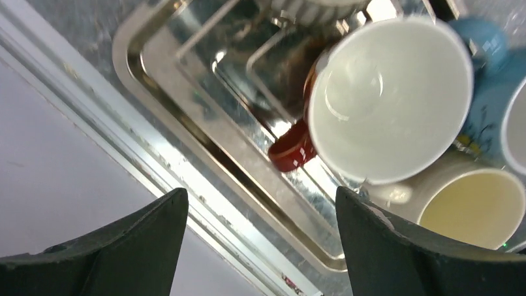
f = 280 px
Would a 5 inches advance of the TCP along its approach vector fall short of the blue-white cup @ (498,98)?
[1] No [2] Yes
-> [1]
Quick sanity check: is the cream-yellow cup @ (470,209) closer than 20 inches to the end effector tips?
[1] Yes [2] No
-> [1]
